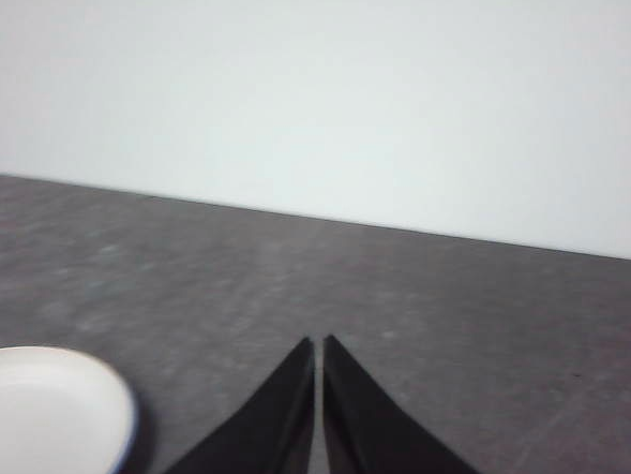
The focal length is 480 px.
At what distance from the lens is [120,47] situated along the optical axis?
0.760m

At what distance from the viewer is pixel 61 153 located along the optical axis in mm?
878

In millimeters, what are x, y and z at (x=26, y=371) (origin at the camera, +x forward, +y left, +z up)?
(434, 259, -120)

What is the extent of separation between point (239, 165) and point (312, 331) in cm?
37.0

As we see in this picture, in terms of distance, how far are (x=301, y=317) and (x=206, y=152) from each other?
1.246 ft

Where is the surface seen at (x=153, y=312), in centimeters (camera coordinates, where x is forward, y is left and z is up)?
(55.2, 18.4, -8.6)

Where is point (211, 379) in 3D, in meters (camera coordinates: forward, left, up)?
(0.459, 0.098, -0.135)

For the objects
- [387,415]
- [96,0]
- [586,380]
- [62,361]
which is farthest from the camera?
[96,0]

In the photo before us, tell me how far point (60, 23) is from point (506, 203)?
2.444ft

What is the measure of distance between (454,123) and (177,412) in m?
0.517

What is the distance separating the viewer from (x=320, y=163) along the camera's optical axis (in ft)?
2.497

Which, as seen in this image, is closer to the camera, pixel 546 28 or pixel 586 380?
pixel 586 380

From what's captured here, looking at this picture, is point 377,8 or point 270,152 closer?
point 377,8

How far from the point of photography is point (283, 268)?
2.142 ft

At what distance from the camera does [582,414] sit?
43.6 cm

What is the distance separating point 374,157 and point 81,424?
51.9 centimetres

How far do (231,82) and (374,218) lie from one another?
30.6 centimetres

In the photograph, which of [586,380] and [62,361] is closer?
[62,361]

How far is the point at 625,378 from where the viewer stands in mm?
481

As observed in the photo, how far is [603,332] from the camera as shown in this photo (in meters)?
0.548

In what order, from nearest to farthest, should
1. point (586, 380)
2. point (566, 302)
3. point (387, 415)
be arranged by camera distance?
1. point (387, 415)
2. point (586, 380)
3. point (566, 302)

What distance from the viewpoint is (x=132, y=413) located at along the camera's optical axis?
0.382 metres

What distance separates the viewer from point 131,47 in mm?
756
